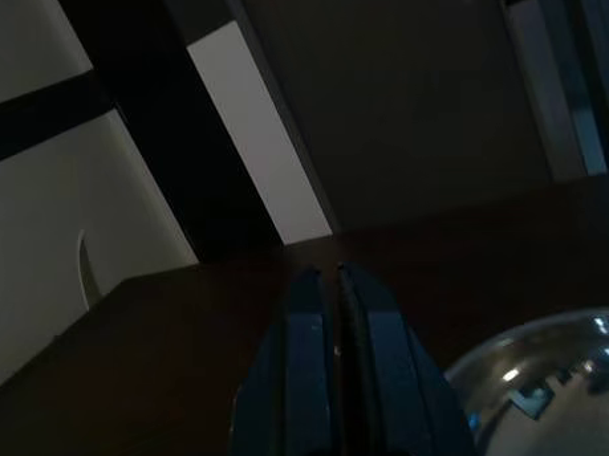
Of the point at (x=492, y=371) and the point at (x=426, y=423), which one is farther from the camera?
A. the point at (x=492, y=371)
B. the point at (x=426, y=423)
A.
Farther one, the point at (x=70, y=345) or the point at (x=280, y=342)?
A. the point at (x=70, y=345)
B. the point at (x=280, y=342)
A.
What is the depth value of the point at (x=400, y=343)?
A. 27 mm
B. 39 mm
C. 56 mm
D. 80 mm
D.
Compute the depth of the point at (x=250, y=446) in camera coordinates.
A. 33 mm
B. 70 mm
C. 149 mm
B.
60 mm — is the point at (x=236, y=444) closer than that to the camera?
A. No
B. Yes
A.
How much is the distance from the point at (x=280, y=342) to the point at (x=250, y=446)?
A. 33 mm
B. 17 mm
B.
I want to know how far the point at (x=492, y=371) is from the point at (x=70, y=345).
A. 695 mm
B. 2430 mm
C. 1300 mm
A.
